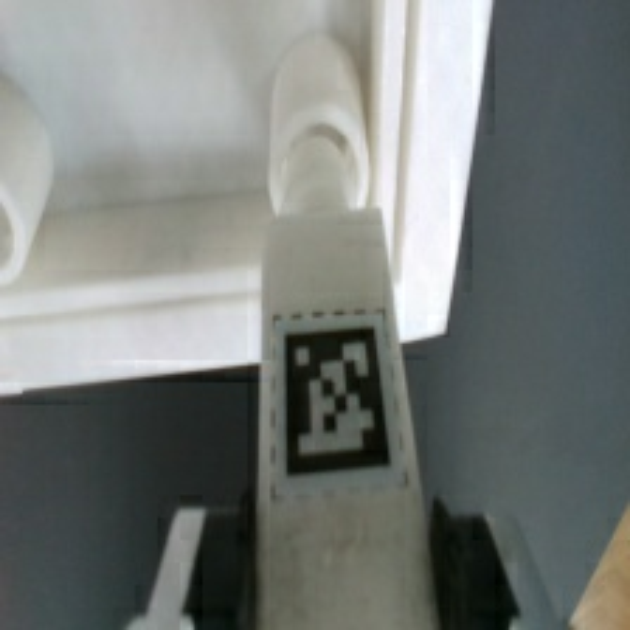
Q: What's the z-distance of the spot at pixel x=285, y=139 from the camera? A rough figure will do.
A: ~5 inches
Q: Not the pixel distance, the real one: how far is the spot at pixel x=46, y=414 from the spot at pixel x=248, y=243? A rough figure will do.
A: ~5 inches
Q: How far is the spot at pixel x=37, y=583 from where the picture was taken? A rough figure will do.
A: ~12 inches
